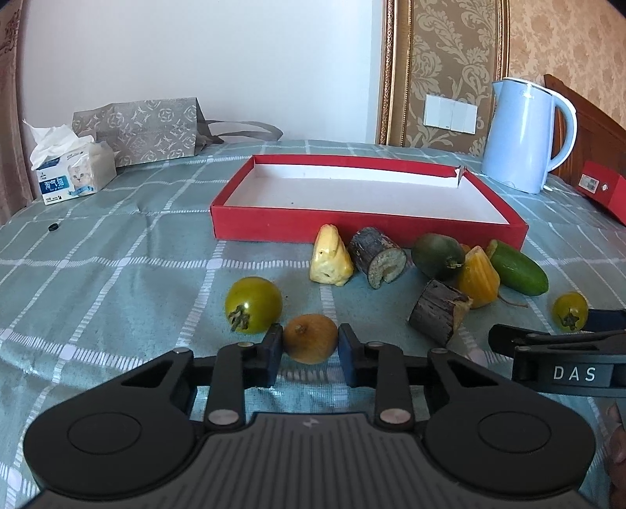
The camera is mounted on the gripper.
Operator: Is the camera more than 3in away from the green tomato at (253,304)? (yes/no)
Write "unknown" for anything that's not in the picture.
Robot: yes
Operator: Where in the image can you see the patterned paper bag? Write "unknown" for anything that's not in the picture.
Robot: (145,129)
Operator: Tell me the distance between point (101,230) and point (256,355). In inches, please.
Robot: 11.4in
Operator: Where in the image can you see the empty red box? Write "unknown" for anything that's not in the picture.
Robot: (250,227)
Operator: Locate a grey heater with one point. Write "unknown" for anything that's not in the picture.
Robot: unknown
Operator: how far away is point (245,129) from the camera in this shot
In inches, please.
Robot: 23.3in
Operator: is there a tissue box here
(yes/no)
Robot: yes
